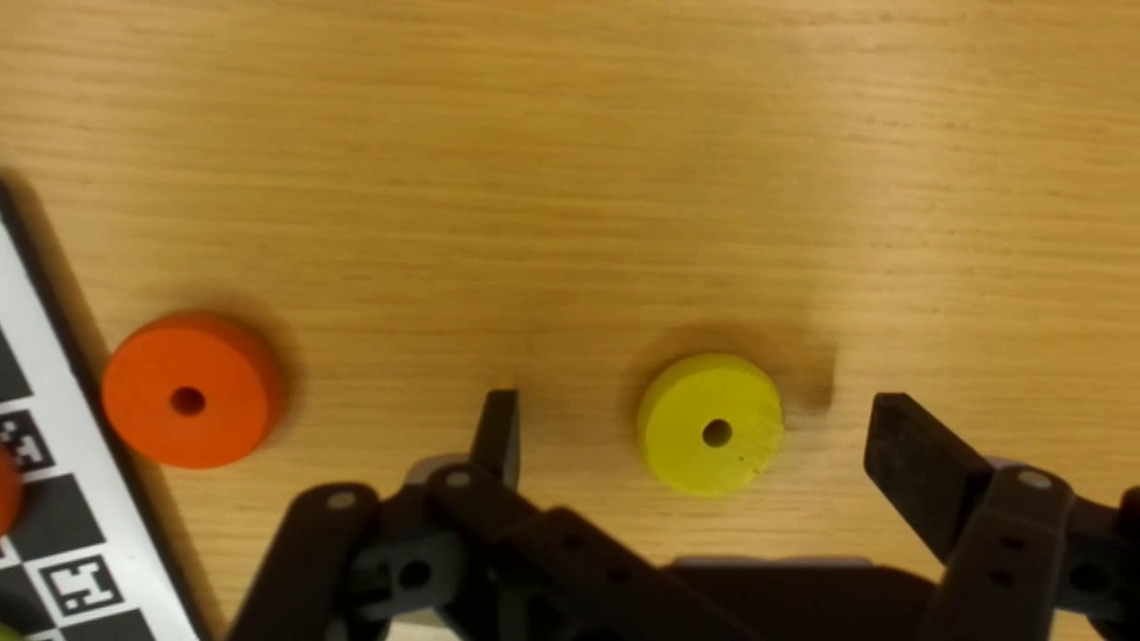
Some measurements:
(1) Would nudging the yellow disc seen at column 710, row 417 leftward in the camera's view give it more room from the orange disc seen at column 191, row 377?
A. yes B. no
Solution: B
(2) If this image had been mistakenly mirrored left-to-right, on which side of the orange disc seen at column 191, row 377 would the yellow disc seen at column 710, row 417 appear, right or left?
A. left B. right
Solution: A
